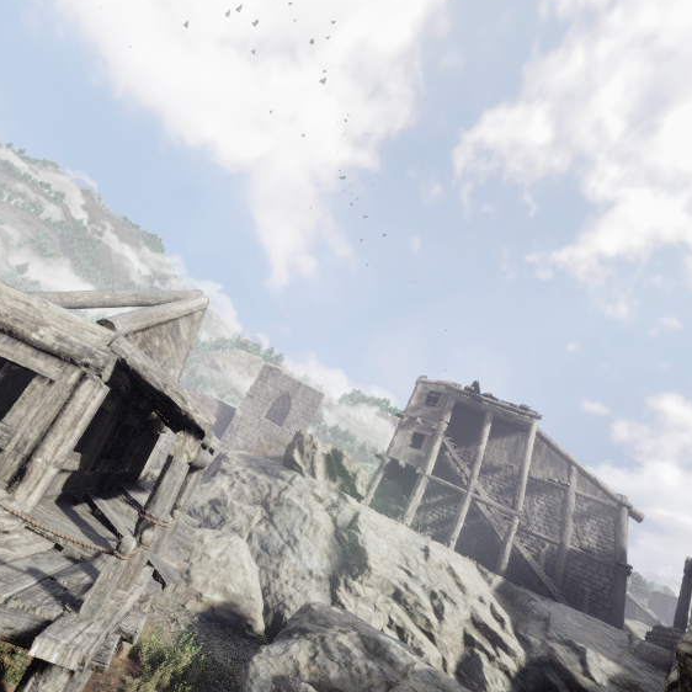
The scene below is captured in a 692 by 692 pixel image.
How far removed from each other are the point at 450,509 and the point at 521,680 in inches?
361

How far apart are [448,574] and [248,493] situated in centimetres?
904

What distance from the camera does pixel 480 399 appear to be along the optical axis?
23.4 metres

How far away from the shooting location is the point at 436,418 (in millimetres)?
23731

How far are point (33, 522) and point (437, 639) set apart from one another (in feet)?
46.1

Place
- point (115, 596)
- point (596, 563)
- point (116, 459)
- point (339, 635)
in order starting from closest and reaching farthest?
point (115, 596), point (339, 635), point (116, 459), point (596, 563)

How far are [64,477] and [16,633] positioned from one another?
4485mm

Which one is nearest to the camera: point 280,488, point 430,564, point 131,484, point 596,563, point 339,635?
point 339,635

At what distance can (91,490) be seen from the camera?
946 centimetres

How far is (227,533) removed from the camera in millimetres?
15192

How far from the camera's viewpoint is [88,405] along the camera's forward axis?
21.7 feet

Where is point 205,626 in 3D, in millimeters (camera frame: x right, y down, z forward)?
(-4262, 8457, 11860)

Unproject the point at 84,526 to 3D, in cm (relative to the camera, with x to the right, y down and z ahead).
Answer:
(-484, 335, 714)

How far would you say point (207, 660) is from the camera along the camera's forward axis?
9944 millimetres

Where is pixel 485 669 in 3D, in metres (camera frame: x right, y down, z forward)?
(4.63, 10.79, 13.58)

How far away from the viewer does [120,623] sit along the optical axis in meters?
4.44

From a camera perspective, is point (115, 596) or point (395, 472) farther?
point (395, 472)

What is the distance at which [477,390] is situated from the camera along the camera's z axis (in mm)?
23537

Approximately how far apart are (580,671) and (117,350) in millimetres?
16628

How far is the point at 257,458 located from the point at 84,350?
15176 mm

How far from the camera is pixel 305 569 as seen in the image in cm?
1444

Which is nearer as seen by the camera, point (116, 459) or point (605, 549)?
point (116, 459)

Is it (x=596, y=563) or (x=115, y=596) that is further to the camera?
(x=596, y=563)
